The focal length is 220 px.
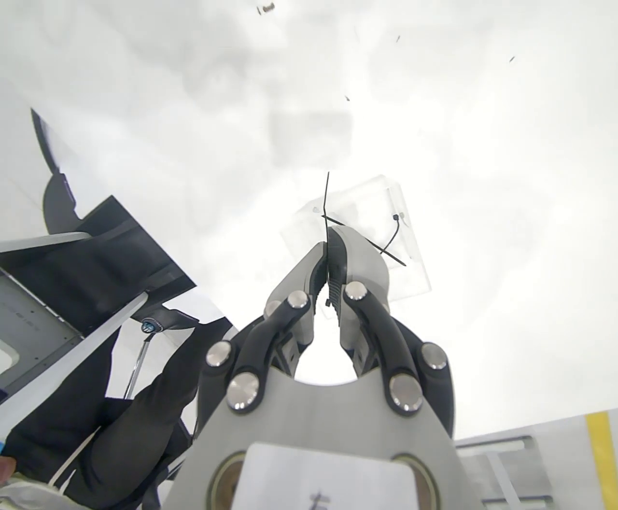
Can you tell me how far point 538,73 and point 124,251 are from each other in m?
0.777

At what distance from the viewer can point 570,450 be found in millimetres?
1275

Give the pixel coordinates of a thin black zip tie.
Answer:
(324, 202)

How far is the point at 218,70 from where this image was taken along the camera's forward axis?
161mm

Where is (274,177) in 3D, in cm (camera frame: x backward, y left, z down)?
(-18.8, 4.6, -5.3)

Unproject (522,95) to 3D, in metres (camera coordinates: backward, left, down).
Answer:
(-0.149, -0.135, -0.099)

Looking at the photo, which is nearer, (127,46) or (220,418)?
(220,418)

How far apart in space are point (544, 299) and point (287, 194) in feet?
0.863

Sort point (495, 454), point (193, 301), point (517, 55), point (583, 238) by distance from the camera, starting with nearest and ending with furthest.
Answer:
point (517, 55) < point (583, 238) < point (193, 301) < point (495, 454)

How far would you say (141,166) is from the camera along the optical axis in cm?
19.4

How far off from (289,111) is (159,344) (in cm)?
157.7

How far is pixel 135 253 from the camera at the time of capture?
0.553 meters

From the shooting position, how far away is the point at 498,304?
21.4 centimetres

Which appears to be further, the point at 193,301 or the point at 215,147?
the point at 193,301

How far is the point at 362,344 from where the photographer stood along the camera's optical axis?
0.074 m

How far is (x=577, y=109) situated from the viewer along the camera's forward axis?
0.488ft

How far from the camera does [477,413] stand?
278 millimetres

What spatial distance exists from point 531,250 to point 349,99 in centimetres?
20.2
